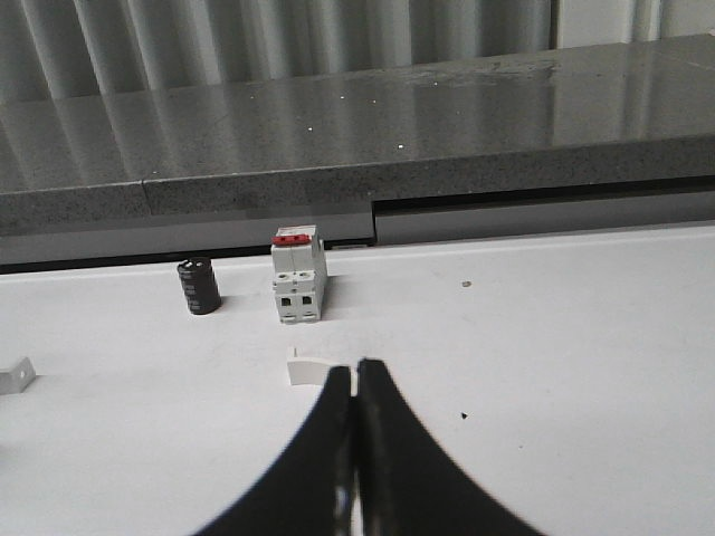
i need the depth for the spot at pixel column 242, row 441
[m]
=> 0.362 m.
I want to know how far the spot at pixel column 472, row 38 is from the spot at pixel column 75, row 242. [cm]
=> 72.3 cm.
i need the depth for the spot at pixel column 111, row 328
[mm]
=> 505 mm.
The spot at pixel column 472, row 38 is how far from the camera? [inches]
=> 38.1 in.
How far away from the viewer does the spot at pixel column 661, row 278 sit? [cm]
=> 48.2 cm.
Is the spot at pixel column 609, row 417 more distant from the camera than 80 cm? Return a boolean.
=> False
